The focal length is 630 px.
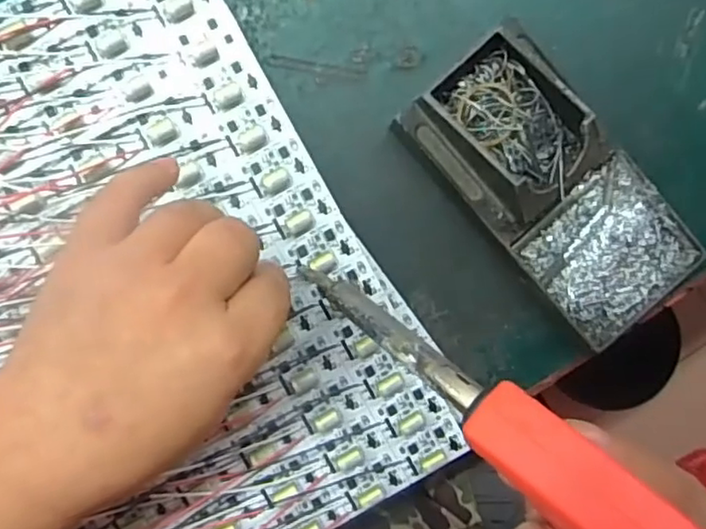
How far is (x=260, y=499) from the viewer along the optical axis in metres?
0.307

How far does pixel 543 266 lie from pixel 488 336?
4.7cm

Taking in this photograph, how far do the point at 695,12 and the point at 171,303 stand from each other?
305mm

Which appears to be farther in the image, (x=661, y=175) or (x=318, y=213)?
(x=661, y=175)

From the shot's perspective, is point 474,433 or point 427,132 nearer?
point 474,433

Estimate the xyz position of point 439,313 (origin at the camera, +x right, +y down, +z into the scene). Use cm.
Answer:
(4.6, 2.6, 33.3)

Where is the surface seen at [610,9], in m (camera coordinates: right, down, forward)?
(0.134, -0.132, 0.337)

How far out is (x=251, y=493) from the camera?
30.7 cm

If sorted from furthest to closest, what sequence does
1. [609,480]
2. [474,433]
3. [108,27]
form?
[108,27] → [474,433] → [609,480]

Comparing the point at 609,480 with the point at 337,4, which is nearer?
the point at 609,480

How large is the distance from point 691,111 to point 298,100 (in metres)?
0.207

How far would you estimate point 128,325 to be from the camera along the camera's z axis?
0.213 metres

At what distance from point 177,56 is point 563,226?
208mm

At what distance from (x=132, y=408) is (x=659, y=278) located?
268 mm

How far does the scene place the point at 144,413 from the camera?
213mm

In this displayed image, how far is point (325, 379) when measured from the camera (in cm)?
30.9

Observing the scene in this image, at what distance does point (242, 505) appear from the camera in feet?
1.006

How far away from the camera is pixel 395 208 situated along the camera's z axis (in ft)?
1.084

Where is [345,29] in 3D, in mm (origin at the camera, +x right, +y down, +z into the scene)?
(-4, -118, 325)

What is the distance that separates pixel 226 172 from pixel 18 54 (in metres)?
0.107

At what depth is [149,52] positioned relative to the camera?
0.300 metres

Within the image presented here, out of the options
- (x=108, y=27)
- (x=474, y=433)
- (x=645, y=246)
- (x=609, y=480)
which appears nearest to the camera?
(x=609, y=480)

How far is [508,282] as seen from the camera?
33.4 centimetres
